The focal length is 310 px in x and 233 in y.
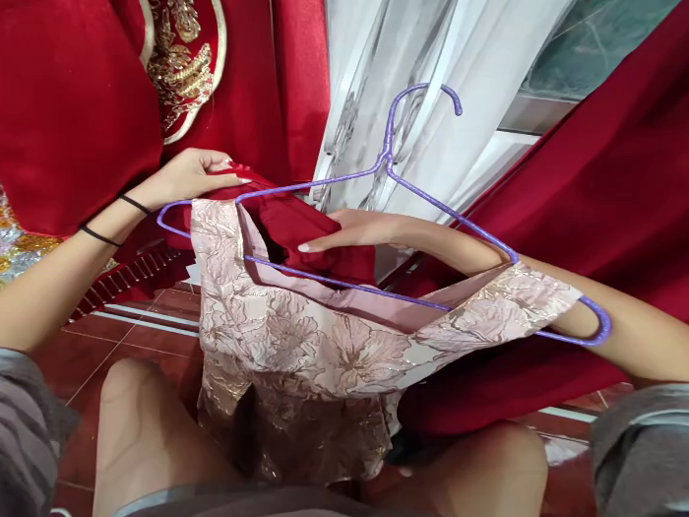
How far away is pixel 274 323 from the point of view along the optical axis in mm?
350

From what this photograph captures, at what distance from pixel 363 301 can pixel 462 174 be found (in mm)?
380

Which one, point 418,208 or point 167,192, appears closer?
point 167,192

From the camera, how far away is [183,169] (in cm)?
28.0

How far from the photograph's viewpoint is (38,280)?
22.1 cm

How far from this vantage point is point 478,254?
27.9 centimetres

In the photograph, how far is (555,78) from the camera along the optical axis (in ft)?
1.868

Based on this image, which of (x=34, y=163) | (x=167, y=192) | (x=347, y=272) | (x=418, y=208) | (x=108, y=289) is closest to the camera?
(x=34, y=163)

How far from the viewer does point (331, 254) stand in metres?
0.347

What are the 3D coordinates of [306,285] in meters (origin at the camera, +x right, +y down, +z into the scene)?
(-0.043, 0.040, 0.351)

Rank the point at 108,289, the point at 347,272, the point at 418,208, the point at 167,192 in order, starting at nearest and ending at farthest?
the point at 167,192 → the point at 347,272 → the point at 108,289 → the point at 418,208

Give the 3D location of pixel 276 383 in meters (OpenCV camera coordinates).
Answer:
(-0.098, 0.227, 0.452)

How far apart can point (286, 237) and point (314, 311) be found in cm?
12.1

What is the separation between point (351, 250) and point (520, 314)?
15.6cm

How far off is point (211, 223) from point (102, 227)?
9.5 cm

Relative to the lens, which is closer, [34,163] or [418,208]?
[34,163]

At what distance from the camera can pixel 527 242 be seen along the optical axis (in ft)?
1.656

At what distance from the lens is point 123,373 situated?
20.41 inches

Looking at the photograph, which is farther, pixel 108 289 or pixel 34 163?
pixel 108 289

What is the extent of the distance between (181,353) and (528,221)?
1.097 meters

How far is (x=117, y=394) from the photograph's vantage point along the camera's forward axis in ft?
1.588

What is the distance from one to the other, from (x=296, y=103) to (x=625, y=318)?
47.1 centimetres

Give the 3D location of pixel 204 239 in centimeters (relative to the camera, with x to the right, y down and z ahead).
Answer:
(-14.2, -2.5, 29.8)
